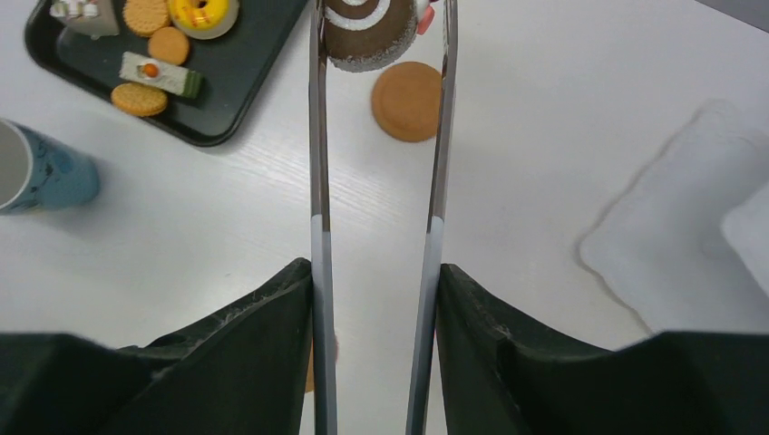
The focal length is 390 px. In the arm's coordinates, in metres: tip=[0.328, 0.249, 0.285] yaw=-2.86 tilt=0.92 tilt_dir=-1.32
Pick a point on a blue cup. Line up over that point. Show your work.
Blue cup: at (49, 176)
Spot straight below the gripper: (368, 243)
Gap right in the image ≈ -0.274 m
Gap up in the image ≈ 0.057 m
Image right, in the arm's axes = (cos(yaw), sin(yaw)) = (cos(-2.86), sin(-2.86)) = (-0.961, -0.278)
Image up, in the arm's axes = (-sin(yaw), cos(yaw)) = (0.278, -0.961)
Move = gap right · image right + gap up · image up = -0.274 · (-0.961, -0.278) + 0.057 · (0.278, -0.961) = (0.279, 0.021) m
New position = tip + move = (0.328, 0.249) + (0.279, 0.021) = (0.607, 0.270) m
Distance to move = √(0.279² + 0.021²) = 0.280 m
Lined up to begin with (within 0.02 m)? 0.280 ≥ 0.02, so no
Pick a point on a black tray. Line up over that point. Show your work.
Black tray: at (233, 58)
Spot straight below the gripper: (368, 243)
Gap right in the image ≈ -0.149 m
Gap up in the image ≈ 0.200 m
Image right, in the arm's axes = (cos(yaw), sin(yaw)) = (cos(-2.86), sin(-2.86)) = (-0.961, -0.278)
Image up, in the arm's axes = (-sin(yaw), cos(yaw)) = (0.278, -0.961)
Move = gap right · image right + gap up · image up = -0.149 · (-0.961, -0.278) + 0.200 · (0.278, -0.961) = (0.199, -0.151) m
New position = tip + move = (0.328, 0.249) + (0.199, -0.151) = (0.527, 0.098) m
Distance to move = √(0.199² + (-0.151)²) = 0.250 m
Lined up to begin with (within 0.02 m)? 0.250 ≥ 0.02, so no
